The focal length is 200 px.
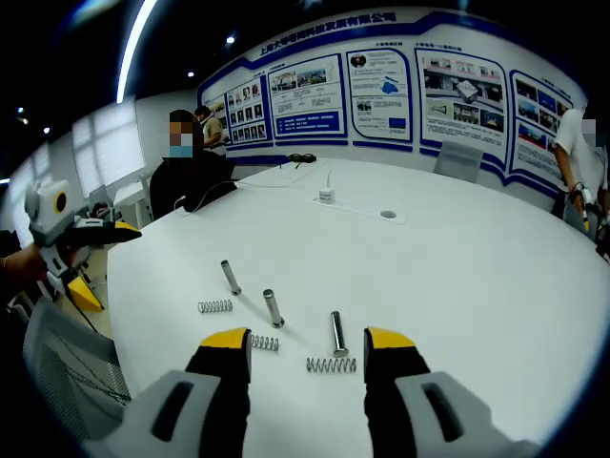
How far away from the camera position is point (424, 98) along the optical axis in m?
1.373

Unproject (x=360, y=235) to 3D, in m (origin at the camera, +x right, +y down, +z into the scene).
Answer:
(0.104, -0.001, 0.394)

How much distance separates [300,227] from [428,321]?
316 mm

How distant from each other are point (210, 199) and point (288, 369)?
0.659m

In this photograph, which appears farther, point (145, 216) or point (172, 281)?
point (145, 216)

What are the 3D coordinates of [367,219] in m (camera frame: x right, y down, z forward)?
(0.135, -0.037, 0.448)

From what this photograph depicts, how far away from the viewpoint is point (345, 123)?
204.8cm

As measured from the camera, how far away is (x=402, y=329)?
20.5cm

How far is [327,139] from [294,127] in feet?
1.755

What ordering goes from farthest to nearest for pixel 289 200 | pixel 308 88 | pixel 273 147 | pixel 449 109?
pixel 273 147, pixel 308 88, pixel 449 109, pixel 289 200

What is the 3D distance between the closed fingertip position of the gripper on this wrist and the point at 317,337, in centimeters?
10.5

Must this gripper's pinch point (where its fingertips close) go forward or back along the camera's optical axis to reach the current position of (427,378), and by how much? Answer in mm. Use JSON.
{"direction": "back", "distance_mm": 73}

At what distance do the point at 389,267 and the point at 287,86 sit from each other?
2.813 m

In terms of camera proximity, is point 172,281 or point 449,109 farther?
point 449,109

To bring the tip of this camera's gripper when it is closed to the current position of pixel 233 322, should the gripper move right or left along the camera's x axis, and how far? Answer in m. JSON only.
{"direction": "left", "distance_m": 0.105}

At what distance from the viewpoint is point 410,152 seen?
5.863 feet

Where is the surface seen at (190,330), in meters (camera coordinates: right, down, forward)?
(-0.164, 0.131, 0.220)

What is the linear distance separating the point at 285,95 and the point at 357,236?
106.74 inches

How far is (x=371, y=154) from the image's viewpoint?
2.078 meters

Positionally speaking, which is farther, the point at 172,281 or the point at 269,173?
the point at 269,173

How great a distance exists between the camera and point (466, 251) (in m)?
0.309

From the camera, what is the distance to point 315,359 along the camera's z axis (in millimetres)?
189

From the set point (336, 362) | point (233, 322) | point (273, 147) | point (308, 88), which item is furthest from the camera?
point (273, 147)

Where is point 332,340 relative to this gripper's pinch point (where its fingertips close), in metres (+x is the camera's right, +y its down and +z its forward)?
(0.023, 0.058, 0.083)

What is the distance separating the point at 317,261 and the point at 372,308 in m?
0.127

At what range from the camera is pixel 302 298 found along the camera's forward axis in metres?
0.269

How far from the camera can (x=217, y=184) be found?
2.277ft
